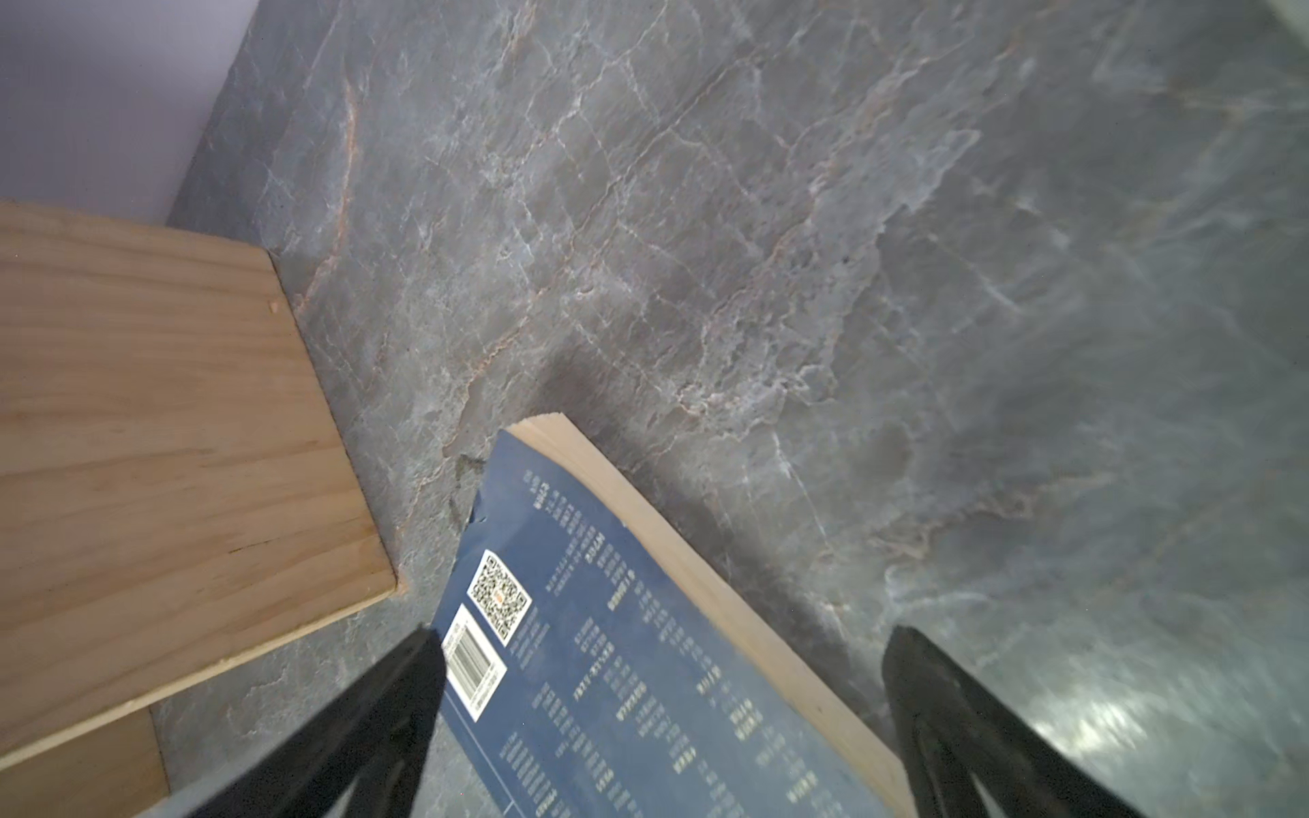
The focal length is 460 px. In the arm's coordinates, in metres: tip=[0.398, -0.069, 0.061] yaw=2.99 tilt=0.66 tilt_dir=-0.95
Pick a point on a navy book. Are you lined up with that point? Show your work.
Navy book: pixel (607, 708)
Where the gripper would land if lowered straight down: (735, 571)
Gap right in the image ≈ -0.039 m
Gap up in the image ≈ -0.044 m
Image right, in the arm's axes = (cos(yaw), sin(yaw)) = (cos(2.99), sin(2.99)) = (-0.989, 0.151)
Image up, in the arm's axes = (-sin(yaw), cos(yaw)) = (-0.151, -0.989)
Move = gap right × image right + gap up × image up = -0.039 × (-0.989, 0.151) + (-0.044) × (-0.151, -0.989) = (0.045, 0.038) m
Goal = tip + move = (0.398, -0.069) + (0.045, 0.038) = (0.443, -0.031) m
Length of the move = √(0.045² + 0.038²) = 0.059 m
Lined up (within 0.02 m)? 0.059 ≥ 0.02, so no
